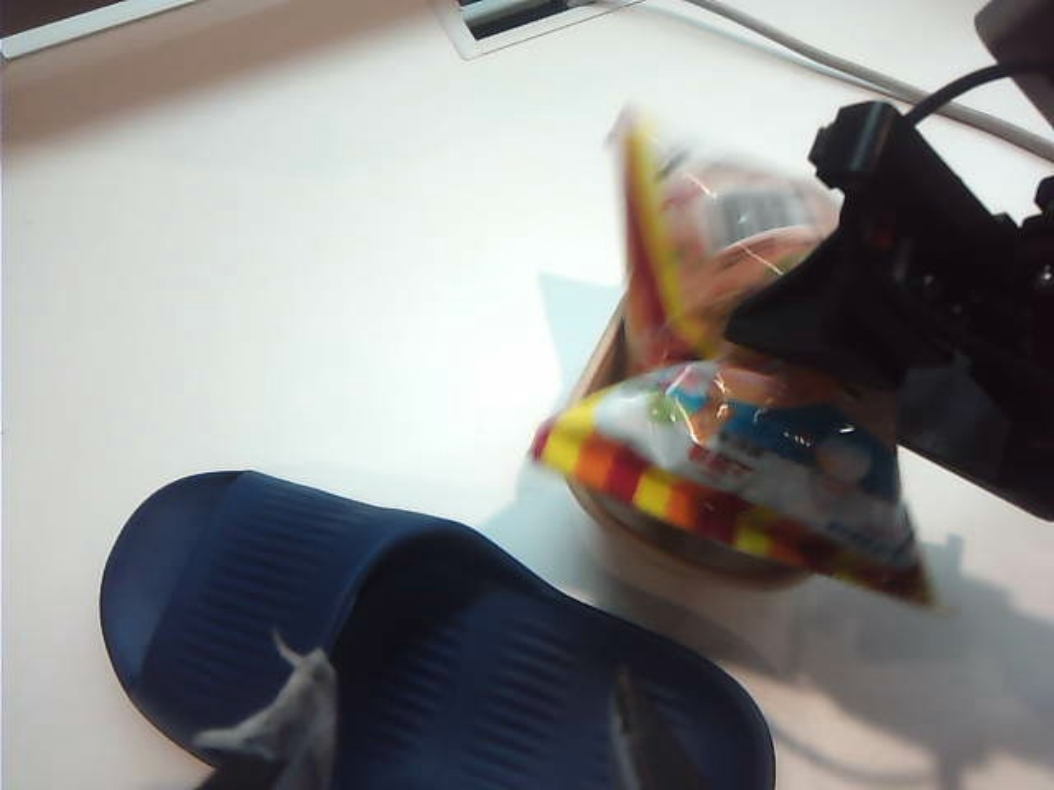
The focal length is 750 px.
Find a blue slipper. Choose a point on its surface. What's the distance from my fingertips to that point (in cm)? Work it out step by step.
Where the fingertips would meet: pixel (467, 696), depth ~ 9.5 cm
Blue slipper: pixel (414, 644), depth ~ 29.5 cm
Forward = object depth - fingertip depth = 29.5 - 9.5 = 20.0 cm
Right of the fingertips ~ -4.1 cm
Down from the fingertips ~ 6.0 cm
Straight-line distance = sqrt(forward**2 + right**2 + down**2) = sqrt(20.0**2 + (-4.1)**2 + 6.0**2) = 21.3 cm
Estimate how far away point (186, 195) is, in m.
0.460
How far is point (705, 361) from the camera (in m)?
0.252
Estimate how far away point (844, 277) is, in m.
0.174
